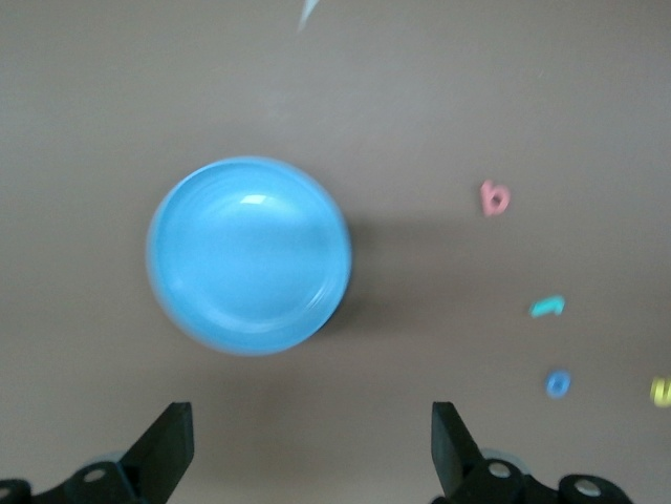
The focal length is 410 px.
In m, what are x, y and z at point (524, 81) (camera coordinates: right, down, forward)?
(0.181, -0.170, 0.392)

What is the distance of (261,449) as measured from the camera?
18.60 inches

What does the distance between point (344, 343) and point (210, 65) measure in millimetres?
313

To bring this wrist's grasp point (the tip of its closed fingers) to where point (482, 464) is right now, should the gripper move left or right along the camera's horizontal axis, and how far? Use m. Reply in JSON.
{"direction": "right", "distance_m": 0.049}

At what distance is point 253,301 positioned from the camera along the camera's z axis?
1.409 ft

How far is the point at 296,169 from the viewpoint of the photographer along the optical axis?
40.9 cm

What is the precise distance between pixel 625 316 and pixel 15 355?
0.676 m

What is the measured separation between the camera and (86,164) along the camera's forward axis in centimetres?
40.4

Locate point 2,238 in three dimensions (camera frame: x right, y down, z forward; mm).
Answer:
(-349, -18, 419)

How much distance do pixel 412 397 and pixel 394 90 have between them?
0.329m

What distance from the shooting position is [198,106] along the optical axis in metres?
0.393

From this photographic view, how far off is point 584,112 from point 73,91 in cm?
49.9

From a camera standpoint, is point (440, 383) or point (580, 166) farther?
point (440, 383)

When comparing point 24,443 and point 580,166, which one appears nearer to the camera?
point 580,166

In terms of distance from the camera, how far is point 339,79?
15.34 inches

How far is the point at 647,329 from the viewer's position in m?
0.448

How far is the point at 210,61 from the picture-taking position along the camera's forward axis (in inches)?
15.13

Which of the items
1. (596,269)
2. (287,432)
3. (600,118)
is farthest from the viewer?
(287,432)

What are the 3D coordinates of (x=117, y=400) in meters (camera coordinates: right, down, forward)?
(-0.251, 0.164, 0.459)

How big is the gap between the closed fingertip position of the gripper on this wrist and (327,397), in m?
0.311

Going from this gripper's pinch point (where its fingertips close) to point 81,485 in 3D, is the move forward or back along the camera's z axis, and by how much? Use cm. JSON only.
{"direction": "back", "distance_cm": 6.5}

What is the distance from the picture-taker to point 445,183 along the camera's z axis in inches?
16.22

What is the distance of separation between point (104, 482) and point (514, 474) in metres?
0.103

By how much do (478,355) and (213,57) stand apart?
41.2 cm

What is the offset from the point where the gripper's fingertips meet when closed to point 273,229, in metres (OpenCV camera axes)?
(-0.057, -0.090, 0.251)

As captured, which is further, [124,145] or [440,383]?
[440,383]

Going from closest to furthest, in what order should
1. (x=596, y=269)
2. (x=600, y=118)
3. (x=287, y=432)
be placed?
(x=600, y=118)
(x=596, y=269)
(x=287, y=432)
